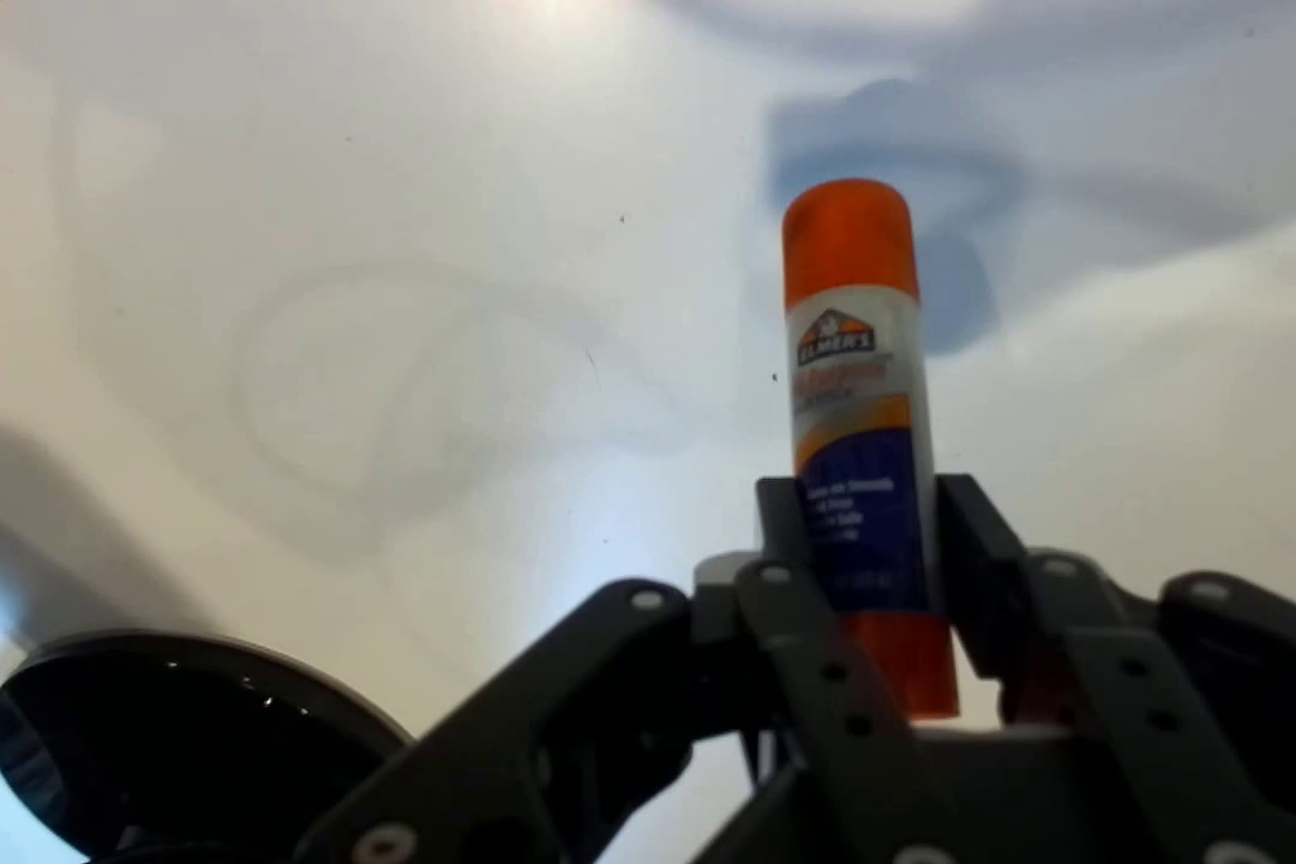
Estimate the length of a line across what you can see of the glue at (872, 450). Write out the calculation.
True span ≈ 2.5 cm
Edge pixels: (794, 458), (930, 445)
Apparent span = √((930 - 794)² + (458 - 445)²) = 137 px
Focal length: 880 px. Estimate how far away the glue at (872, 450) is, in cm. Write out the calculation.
Distance from the camera = focal length × true span / apparent span = 880 × 2.5 / 137 = 16.1 cm
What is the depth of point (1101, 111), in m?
0.22
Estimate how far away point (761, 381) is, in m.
0.27
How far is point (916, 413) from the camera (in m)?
0.17
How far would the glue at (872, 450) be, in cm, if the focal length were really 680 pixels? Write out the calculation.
Distance from the camera = focal length × true span / apparent span = 680 × 2.5 / 137 = 12.4 cm
